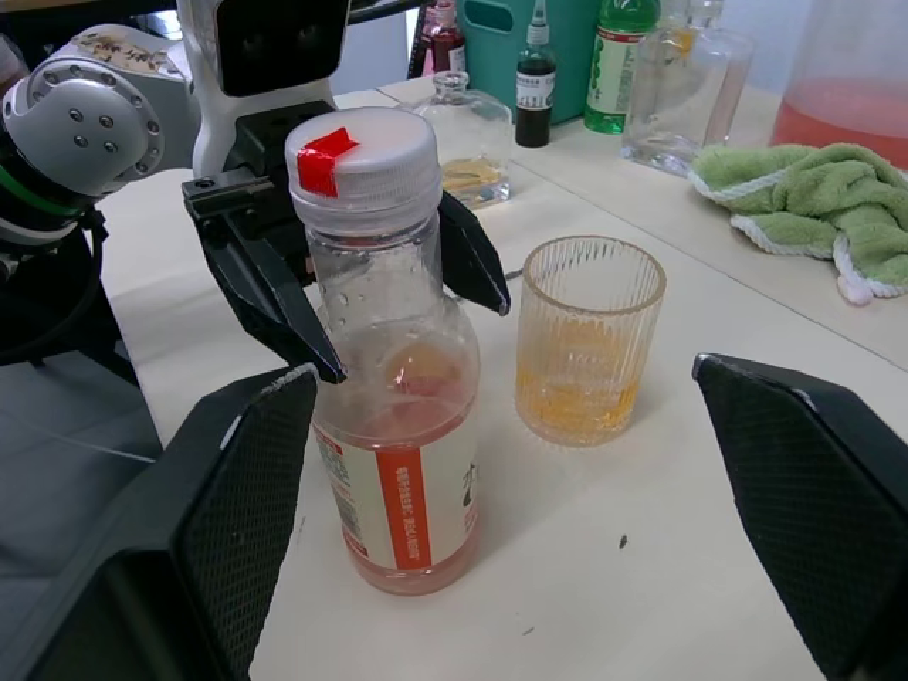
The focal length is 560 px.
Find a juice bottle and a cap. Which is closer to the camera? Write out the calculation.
Juice bottle: pixel (395, 429), depth ~ 17.3 cm
Cap: pixel (363, 170), depth ~ 12.7 cm
Depths: 12.7 < 17.3
Closer: cap
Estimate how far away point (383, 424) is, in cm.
17.2
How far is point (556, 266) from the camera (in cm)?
29.7
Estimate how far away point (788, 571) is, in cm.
7.6
